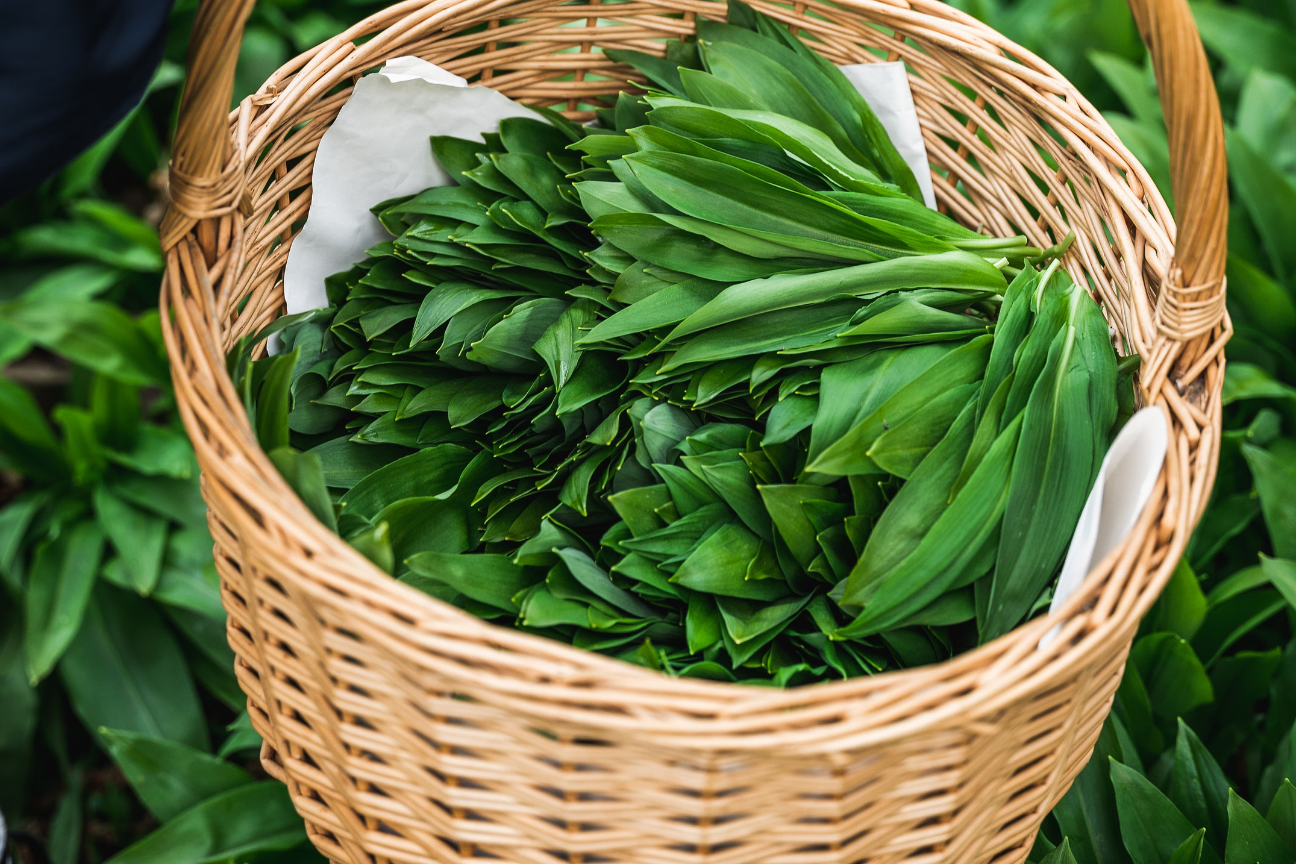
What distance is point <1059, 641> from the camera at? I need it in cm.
66.1 centimeters
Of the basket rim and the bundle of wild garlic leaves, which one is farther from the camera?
the bundle of wild garlic leaves
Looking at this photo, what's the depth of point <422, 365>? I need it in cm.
85.1 centimeters
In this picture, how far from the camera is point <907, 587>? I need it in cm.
72.5 centimeters
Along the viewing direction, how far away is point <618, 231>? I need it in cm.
82.3 centimeters
